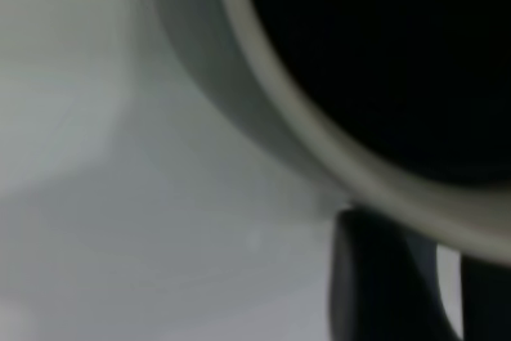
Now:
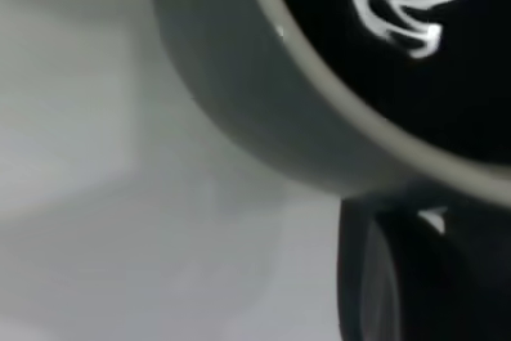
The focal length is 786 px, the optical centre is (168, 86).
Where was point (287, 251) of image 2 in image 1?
out of view
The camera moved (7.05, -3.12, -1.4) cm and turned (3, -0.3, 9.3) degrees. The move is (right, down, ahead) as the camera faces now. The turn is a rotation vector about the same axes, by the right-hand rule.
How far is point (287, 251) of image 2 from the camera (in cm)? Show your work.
In image 1: out of view, so can't triangulate
Depth by eye ≈ 20.0 cm
